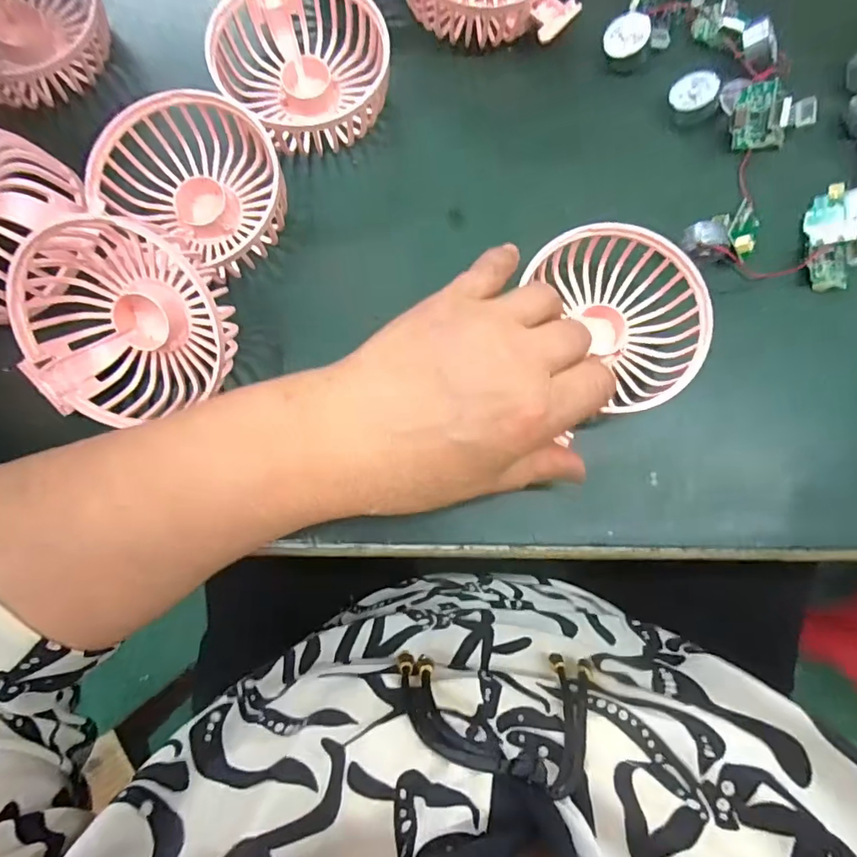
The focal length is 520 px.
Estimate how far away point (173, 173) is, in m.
0.244
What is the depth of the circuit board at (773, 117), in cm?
28.5
